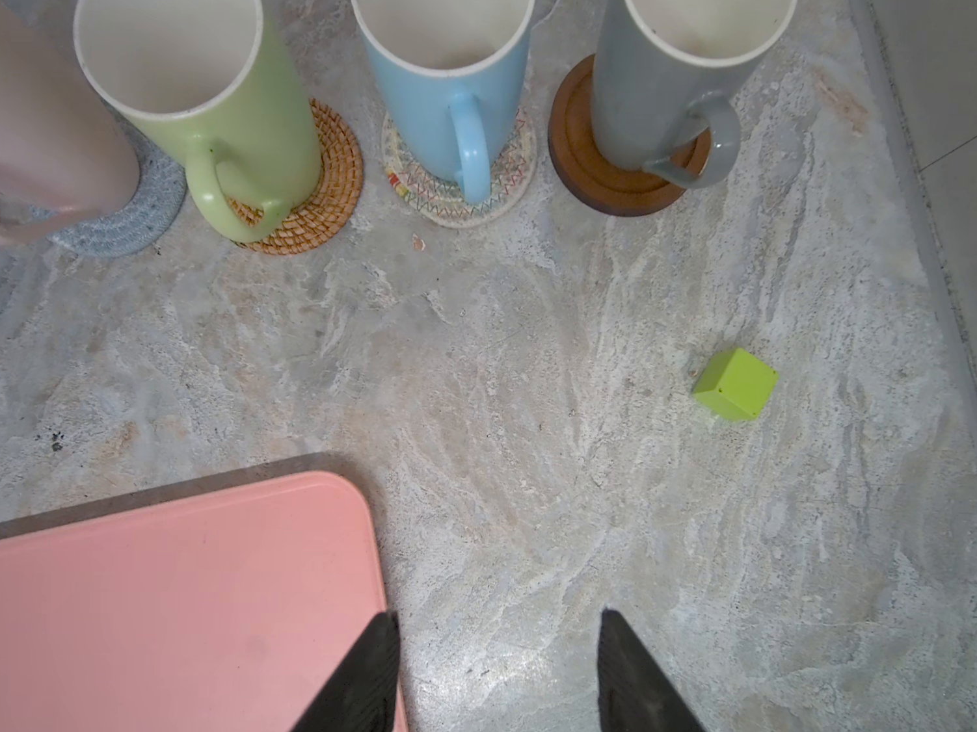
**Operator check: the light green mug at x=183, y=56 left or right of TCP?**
left

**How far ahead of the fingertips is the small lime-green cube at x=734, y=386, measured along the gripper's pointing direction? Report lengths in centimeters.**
17.1

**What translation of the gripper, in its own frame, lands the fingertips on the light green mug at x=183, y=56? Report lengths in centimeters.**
left 16.3, then up 12.8, then forward 21.1

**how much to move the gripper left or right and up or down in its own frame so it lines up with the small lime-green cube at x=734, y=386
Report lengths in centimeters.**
right 14.3, then down 3.1

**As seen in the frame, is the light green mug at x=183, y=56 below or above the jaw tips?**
above

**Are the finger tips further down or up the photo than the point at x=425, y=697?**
up

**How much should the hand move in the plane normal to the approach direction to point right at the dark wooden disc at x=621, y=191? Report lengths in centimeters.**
right 8.4, then up 6.3

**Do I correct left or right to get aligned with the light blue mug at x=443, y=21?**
left

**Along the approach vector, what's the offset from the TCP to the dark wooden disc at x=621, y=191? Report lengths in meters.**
0.253

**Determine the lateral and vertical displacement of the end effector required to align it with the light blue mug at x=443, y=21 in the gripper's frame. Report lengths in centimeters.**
left 2.9, then up 14.5

